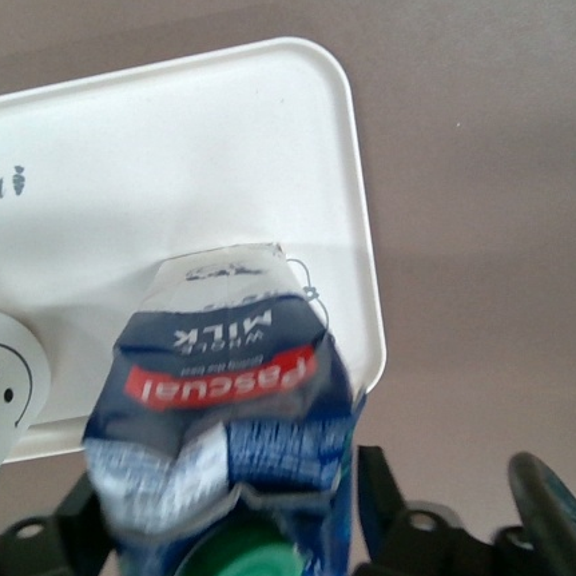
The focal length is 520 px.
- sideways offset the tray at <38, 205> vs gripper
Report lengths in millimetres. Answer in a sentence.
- The lateral offset of the tray at <38, 205> from the gripper fingertips is 124 mm to the left.
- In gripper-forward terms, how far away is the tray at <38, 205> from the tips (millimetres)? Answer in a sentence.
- Depth-wise, along the approach, the tray at <38, 205> lies in front of the fingers by 146 mm.
